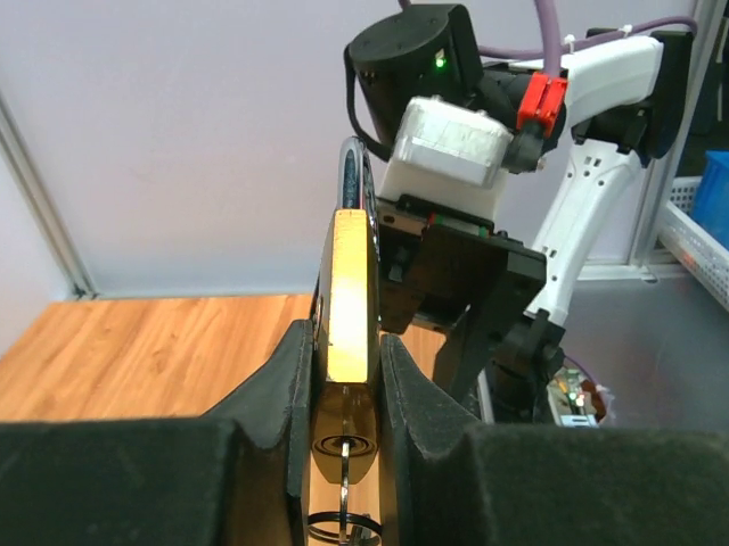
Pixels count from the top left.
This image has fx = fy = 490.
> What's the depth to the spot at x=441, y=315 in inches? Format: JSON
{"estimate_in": 11.8}
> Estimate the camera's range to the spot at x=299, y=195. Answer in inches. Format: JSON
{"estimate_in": 32.6}
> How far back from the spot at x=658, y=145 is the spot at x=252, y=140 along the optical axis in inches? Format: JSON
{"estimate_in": 11.1}
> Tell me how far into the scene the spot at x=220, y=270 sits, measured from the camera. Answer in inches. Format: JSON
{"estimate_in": 36.3}
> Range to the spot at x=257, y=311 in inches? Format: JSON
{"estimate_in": 32.2}
